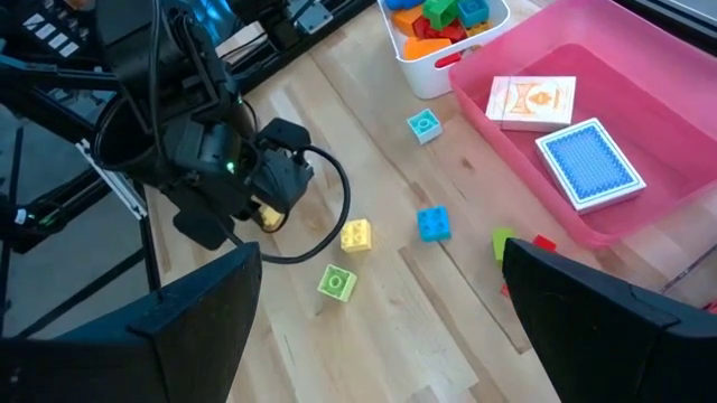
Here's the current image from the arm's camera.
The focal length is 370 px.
the small green block @ [337, 283] depth (from camera): 42 centimeters.
estimated width of the blue block @ [434, 224]: 3 centimeters.
the yellow block @ [356, 228] width across: 3 centimeters.
